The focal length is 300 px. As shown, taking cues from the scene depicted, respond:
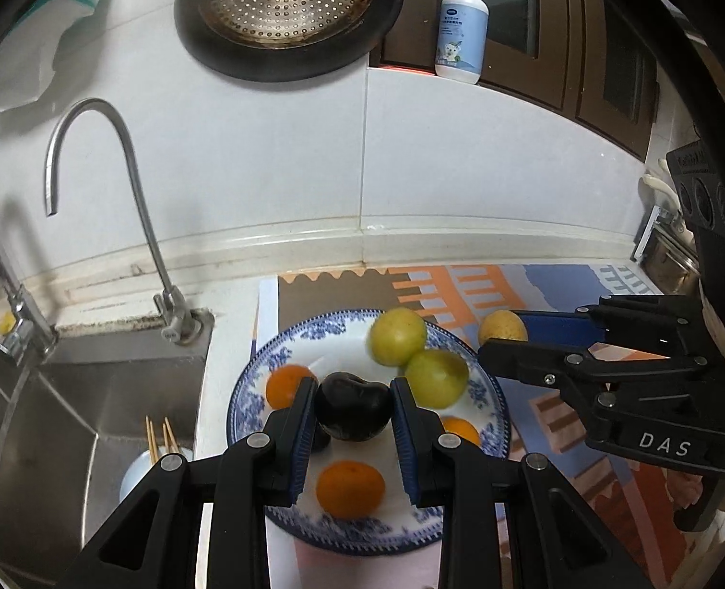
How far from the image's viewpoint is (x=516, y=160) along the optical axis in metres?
0.344

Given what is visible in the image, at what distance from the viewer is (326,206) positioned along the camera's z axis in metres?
0.341

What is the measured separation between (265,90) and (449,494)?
0.340m

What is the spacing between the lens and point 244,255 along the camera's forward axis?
338 mm

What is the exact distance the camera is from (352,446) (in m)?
0.191

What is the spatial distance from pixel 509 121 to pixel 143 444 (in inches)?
21.54

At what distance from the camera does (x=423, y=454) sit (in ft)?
0.246

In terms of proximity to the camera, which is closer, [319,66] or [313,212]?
[319,66]

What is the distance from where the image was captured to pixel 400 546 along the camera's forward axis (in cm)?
12.5

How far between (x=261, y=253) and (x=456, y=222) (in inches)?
10.41

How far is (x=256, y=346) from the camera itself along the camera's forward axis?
266mm

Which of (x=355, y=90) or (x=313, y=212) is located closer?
(x=355, y=90)

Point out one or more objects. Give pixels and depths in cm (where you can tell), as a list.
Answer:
- dark plum (353, 405): 10.5 cm
- bottle (461, 30)
- colander (279, 13)
- blue-and-white plate (260, 363): 23.4 cm

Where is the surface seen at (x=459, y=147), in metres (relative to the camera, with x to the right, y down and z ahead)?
(0.122, -0.185, 0.323)

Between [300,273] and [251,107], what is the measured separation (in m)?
0.202

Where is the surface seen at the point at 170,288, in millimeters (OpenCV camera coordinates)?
(-195, -9, 254)

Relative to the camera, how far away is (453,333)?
29.1 cm

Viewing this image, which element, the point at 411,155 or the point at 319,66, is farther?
the point at 411,155
